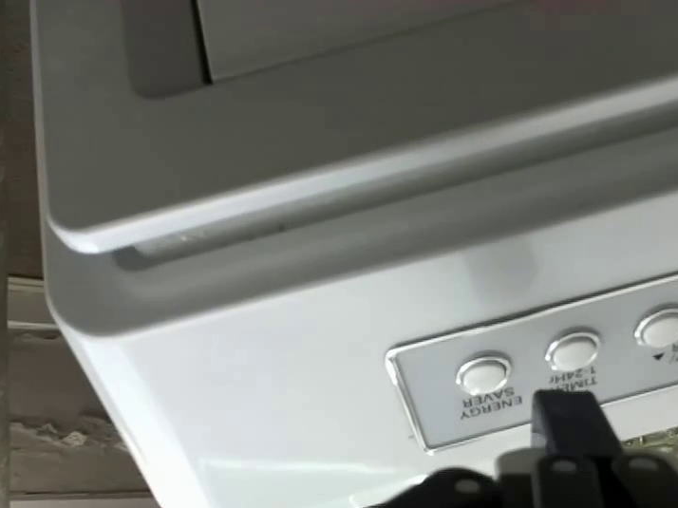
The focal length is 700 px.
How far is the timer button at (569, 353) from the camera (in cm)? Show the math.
Actual size ~ 1.5 cm
Edge pixels: (548, 361), (599, 343)
Size in the image = sqrt((599 - 548)**2 + (361 - 343)**2) = 54 px
Distance from the camera = focal length * actual size / size in the image = 700 * 1.5 / 54 = 19.4 cm
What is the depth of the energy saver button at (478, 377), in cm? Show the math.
Actual size ~ 1.4 cm
Edge pixels: (459, 384), (508, 367)
Size in the image = sqrt((508 - 459)**2 + (384 - 367)**2) = 52 px
Distance from the camera = focal length * actual size / size in the image = 700 * 1.4 / 52 = 18.8 cm
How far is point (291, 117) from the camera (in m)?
0.157
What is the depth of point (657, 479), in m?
0.124
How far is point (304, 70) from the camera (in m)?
0.161
